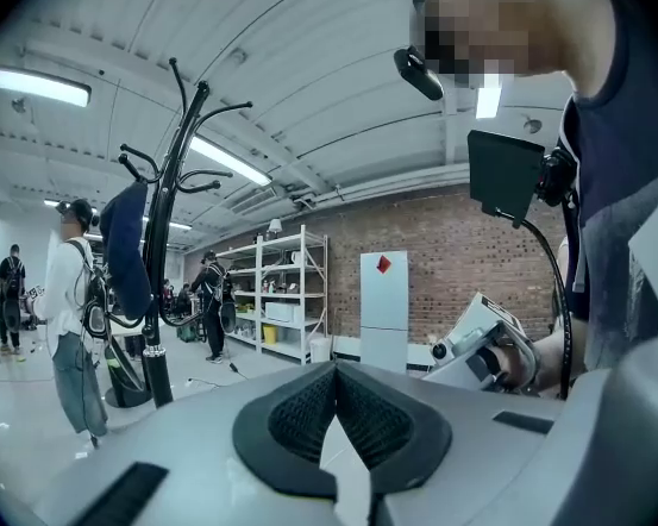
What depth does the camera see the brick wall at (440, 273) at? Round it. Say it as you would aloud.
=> two hundred sixteen centimetres
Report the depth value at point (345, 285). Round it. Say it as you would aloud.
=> two hundred eighty-four centimetres
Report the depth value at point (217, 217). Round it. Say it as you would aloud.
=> three hundred eighty-four centimetres
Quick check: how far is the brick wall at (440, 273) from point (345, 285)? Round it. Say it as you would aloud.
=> one hundred forty-two centimetres
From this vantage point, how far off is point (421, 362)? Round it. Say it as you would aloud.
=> two hundred ten centimetres
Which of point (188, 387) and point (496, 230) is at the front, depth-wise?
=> point (188, 387)
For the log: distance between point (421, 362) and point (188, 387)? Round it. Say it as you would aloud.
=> two hundred ninety-six centimetres
